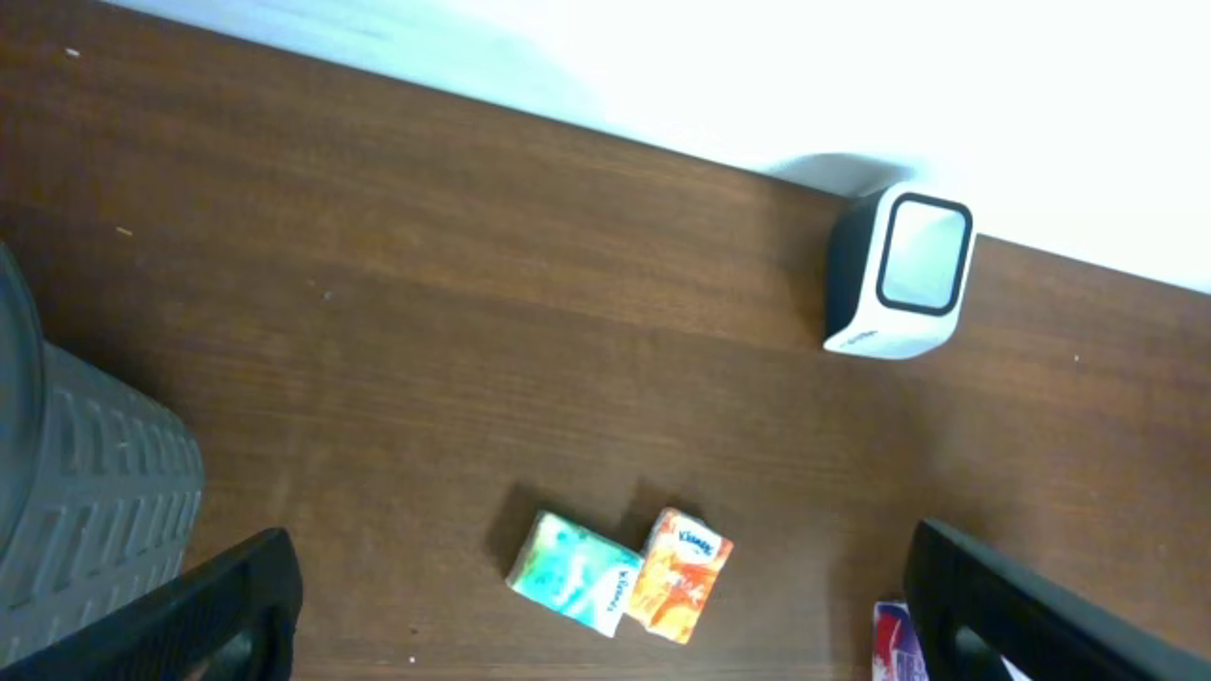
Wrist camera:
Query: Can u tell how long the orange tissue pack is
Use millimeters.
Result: 77
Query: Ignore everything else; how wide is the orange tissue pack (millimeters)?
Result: 47
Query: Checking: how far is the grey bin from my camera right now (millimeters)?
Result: 221
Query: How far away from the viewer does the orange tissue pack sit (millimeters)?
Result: 416
